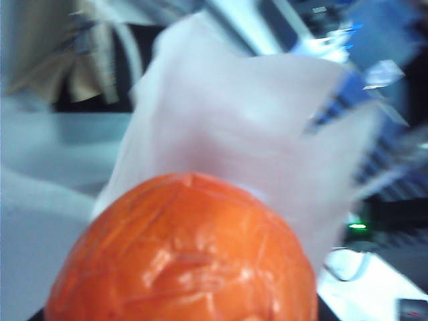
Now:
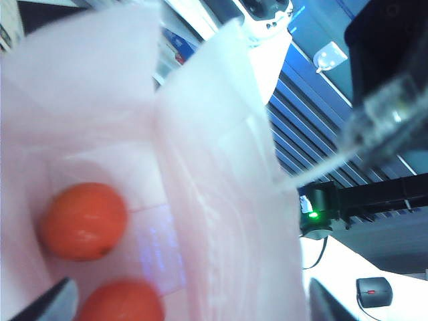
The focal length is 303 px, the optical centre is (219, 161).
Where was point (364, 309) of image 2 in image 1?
out of view
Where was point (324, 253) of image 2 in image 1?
[362, 269]
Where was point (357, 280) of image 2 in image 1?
[397, 300]
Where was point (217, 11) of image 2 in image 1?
[279, 27]
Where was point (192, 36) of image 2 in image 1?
[254, 50]
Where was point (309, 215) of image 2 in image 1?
[355, 226]
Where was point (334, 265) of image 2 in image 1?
[375, 282]
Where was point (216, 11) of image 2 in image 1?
[277, 28]
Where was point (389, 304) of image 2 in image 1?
out of view
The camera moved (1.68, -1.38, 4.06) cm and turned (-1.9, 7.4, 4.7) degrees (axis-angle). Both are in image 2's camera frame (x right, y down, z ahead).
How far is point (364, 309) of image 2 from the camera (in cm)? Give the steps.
Same point in image 1: out of view, so can't triangulate
Depth by eye ≈ 66.3 cm
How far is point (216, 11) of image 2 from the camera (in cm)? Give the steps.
Same point in image 1: (277, 28)
Lens distortion: small
Without the rotation = (277, 28) rotated by (1.9, -7.4, -4.7) degrees = (226, 15)
Shift in x = 226 − 216 = 10 px
Pixels from centre = 226 − 219 = 7 px
Depth = (focal length × move right − pixels from centre × move ahead) / shift = (303 × 1.68 − 7 × 4.06) / 10 = (509.04 − 28.42) / 10 = 480.62 / 10 = 48.1 cm
